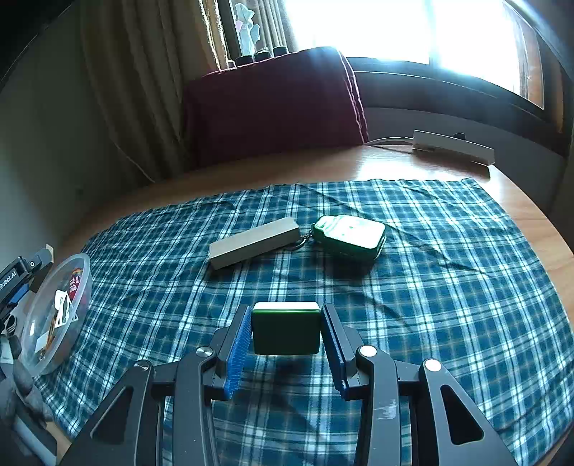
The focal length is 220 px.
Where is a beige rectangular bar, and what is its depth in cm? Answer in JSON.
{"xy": [253, 242], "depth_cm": 20.2}
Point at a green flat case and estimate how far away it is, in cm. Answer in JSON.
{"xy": [349, 235], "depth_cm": 18.4}
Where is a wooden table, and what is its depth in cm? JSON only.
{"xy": [377, 161], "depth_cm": 34.1}
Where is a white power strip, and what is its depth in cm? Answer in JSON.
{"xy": [452, 147], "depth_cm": 30.8}
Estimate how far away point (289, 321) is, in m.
0.111
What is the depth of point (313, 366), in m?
0.130
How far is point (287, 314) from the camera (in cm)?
11.0
